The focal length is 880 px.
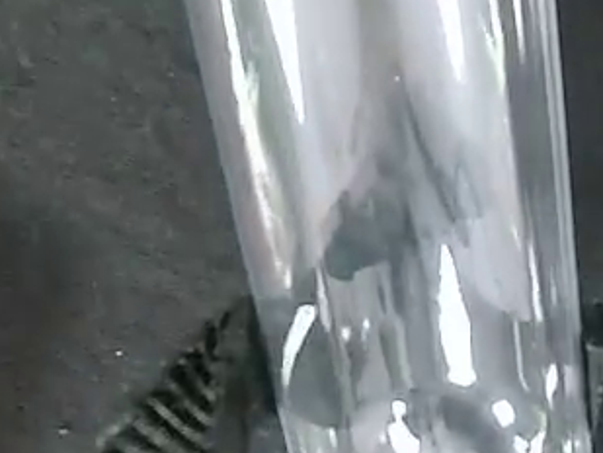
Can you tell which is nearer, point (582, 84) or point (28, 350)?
point (582, 84)

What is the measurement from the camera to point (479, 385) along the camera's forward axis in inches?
4.26

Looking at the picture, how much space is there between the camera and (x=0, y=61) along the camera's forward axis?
0.608 ft

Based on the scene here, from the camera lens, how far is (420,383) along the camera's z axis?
0.109m

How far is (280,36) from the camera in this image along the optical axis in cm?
10.0

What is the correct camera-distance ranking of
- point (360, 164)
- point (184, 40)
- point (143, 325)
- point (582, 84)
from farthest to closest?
point (143, 325), point (184, 40), point (582, 84), point (360, 164)

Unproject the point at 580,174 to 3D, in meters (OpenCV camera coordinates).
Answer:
(0.046, -0.009, 0.143)

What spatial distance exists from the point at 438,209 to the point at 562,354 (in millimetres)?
26

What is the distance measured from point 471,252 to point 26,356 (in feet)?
0.440

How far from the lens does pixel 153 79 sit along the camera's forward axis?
17.2 cm

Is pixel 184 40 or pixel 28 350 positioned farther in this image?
pixel 28 350

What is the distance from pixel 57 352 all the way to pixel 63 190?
0.038m

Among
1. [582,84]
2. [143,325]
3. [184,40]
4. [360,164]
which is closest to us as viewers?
[360,164]

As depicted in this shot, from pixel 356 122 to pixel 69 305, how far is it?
0.115 meters

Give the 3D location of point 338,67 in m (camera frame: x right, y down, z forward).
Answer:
(0.004, -0.018, 0.099)

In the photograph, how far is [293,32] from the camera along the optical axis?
0.327 ft

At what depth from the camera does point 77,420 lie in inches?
8.16

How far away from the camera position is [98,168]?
0.602 ft

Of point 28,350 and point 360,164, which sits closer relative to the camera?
point 360,164

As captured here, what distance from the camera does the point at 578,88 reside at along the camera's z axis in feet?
0.454

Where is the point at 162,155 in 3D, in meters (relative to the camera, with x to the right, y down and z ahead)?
(-0.027, -0.014, 0.176)

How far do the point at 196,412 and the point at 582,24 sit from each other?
82mm

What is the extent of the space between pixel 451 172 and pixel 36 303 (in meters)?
0.127
